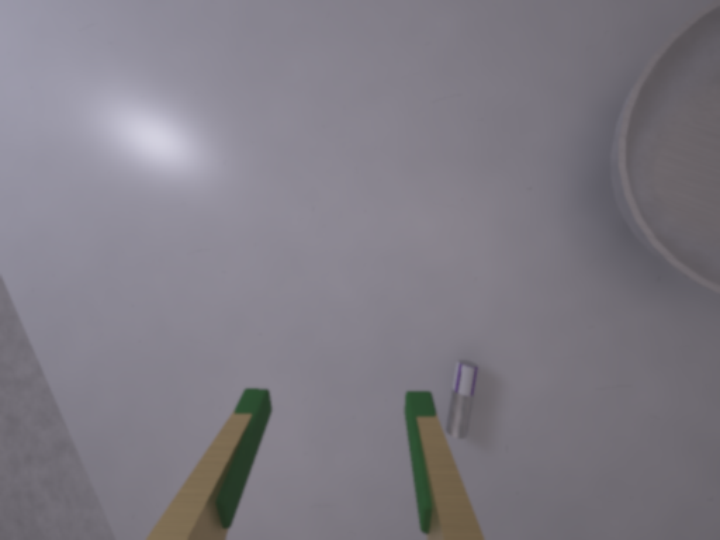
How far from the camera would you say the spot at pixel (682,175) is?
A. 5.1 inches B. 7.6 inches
B.
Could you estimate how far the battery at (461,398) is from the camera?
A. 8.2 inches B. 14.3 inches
A.
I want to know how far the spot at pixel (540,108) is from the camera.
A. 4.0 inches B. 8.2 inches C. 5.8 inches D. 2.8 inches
B.
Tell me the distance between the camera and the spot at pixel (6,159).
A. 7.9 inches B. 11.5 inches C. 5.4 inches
B.
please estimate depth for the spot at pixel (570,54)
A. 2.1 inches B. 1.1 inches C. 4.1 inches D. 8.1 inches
D.
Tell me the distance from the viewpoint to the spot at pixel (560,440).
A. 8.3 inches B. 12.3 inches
A.
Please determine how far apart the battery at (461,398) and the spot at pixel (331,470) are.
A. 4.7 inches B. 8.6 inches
A.
